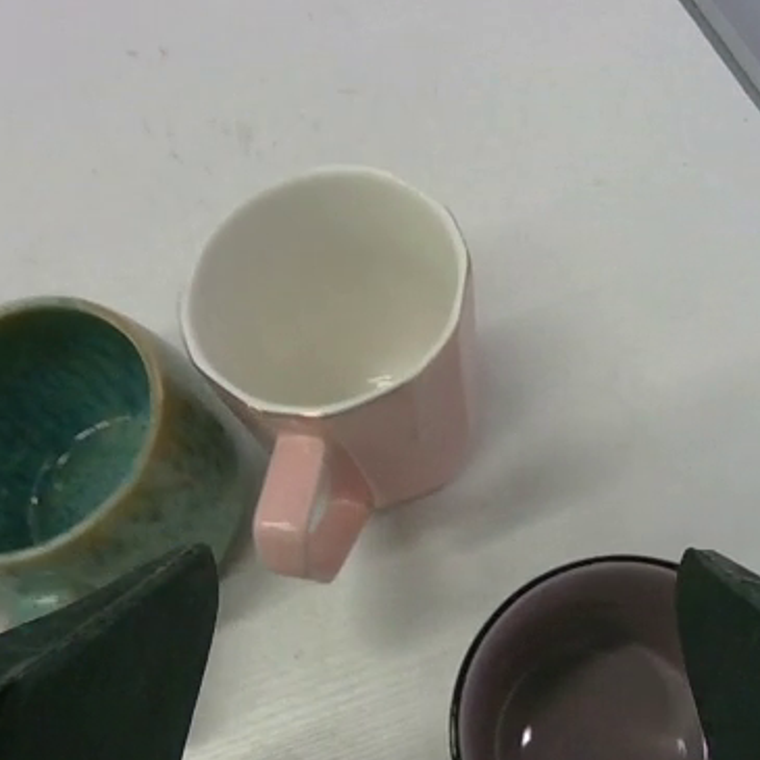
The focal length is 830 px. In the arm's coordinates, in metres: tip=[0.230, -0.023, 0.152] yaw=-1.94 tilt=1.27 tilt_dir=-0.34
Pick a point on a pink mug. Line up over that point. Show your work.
Pink mug: pixel (342, 321)
Where the gripper would land: (491, 682)
Error right in the image ≈ -0.045 m
Error up in the image ≈ 0.105 m
Image right, in the arm's axes = (cos(yaw), sin(yaw)) = (cos(-1.94), sin(-1.94)) = (-0.361, -0.933)
Image up, in the arm's axes = (-sin(yaw), cos(yaw)) = (0.933, -0.361)
Move = error right · image right + error up · image up = -0.045 · (-0.361, -0.933) + 0.105 · (0.933, -0.361) = (0.114, 0.004) m
Goal = tip + move = (0.230, -0.023) + (0.114, 0.004) = (0.344, -0.019) m
Distance to move = √(0.114² + 0.004²) = 0.114 m
Lined up already (within 0.02 m)? 0.114 ≥ 0.02, so no
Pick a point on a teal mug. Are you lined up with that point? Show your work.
Teal mug: pixel (40, 446)
Where the gripper would land: (491, 682)
Error right in the image ≈ -0.169 m
Error up in the image ≈ 0.084 m
Image right, in the arm's axes = (cos(yaw), sin(yaw)) = (cos(-1.94), sin(-1.94)) = (-0.361, -0.933)
Image up, in the arm's axes = (-sin(yaw), cos(yaw)) = (0.933, -0.361)
Move = error right · image right + error up · image up = -0.169 · (-0.361, -0.933) + 0.084 · (0.933, -0.361) = (0.139, 0.127) m
Goal = tip + move = (0.230, -0.023) + (0.139, 0.127) = (0.369, 0.104) m
Distance to move = √(0.139² + 0.127²) = 0.188 m
Lined up (within 0.02 m)? 0.188 ≥ 0.02, so no
